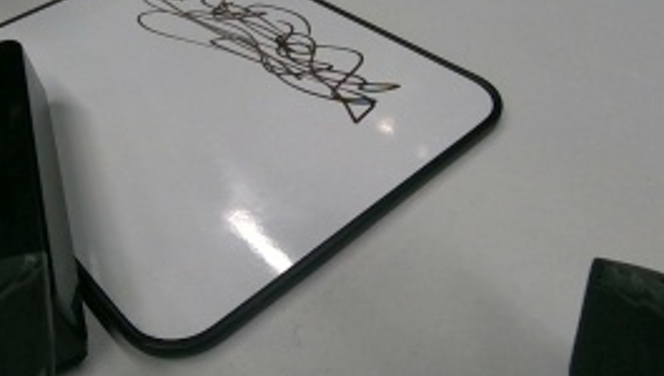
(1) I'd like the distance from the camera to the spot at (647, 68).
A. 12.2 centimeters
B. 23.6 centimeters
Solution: B.
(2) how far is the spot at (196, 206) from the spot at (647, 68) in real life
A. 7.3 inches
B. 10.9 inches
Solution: A.
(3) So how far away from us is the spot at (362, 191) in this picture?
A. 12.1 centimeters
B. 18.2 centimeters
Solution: B.
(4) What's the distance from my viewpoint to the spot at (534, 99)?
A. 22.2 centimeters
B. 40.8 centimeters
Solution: A.
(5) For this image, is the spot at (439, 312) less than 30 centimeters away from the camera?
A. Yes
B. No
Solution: A.
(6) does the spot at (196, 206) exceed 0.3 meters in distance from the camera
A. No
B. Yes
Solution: A.
